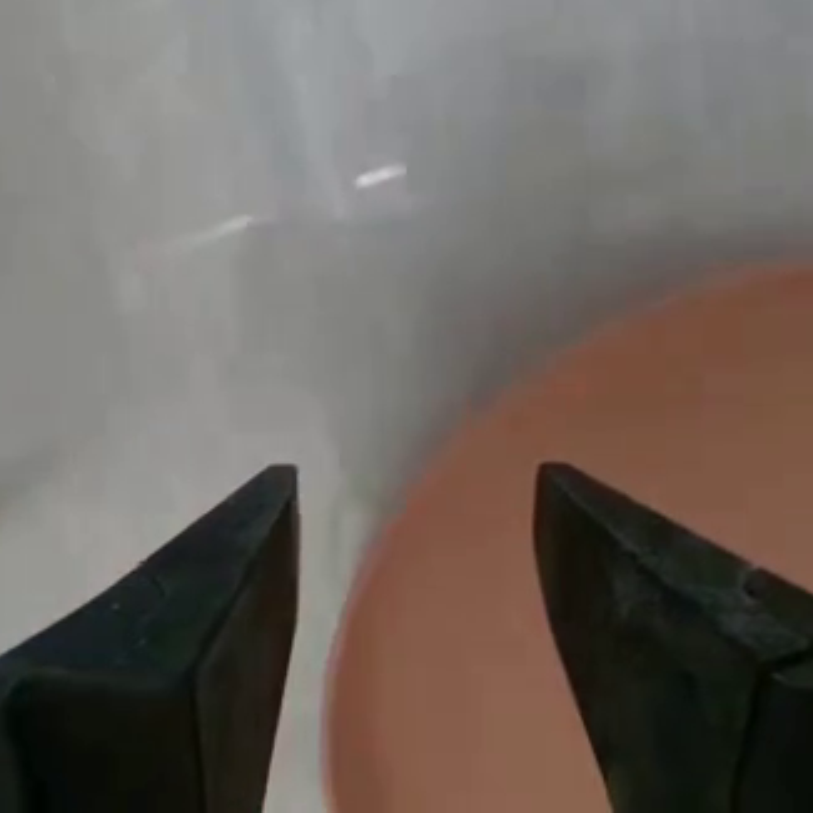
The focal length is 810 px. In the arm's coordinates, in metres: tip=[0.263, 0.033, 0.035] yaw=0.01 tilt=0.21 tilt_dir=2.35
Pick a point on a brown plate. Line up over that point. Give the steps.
Brown plate: at (746, 490)
Where the gripper would land: (442, 428)
Offset right in the picture: about 0.054 m
Offset up in the picture: about -0.008 m
Picture right, in the arm's axes = (cos(yaw), sin(yaw)) = (cos(0.01), sin(0.01)) = (1.000, 0.010)
Picture up, in the arm's axes = (-sin(yaw), cos(yaw)) = (-0.010, 1.000)
Move = offset right * picture right + offset up * picture up = 0.054 * (1.000, 0.010) + (-0.008) * (-0.010, 1.000) = (0.054, -0.007) m
Target = tip + move = (0.263, 0.033) + (0.054, -0.007) = (0.317, 0.026) m
Distance to move = sqrt(0.054^2 + (-0.007)^2) = 0.054 m
Lined up before the move (within 0.02 m)? 0.054 >= 0.02, so no
